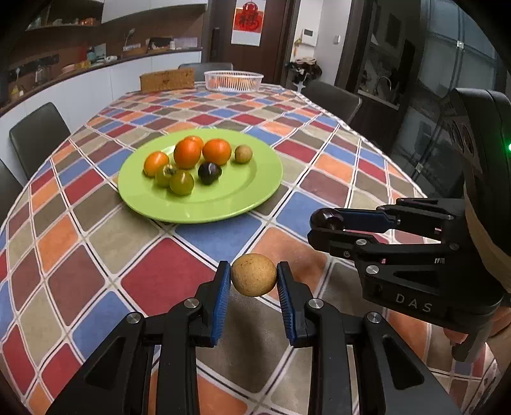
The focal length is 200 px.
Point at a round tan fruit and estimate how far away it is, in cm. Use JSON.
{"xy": [253, 278], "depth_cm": 10.7}
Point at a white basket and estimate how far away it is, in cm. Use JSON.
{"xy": [233, 80], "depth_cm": 65.9}
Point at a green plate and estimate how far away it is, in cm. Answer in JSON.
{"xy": [243, 198], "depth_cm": 20.7}
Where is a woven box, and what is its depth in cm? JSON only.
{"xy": [167, 80], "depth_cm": 65.1}
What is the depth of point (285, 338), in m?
0.128
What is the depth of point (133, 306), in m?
0.127
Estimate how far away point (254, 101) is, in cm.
57.7
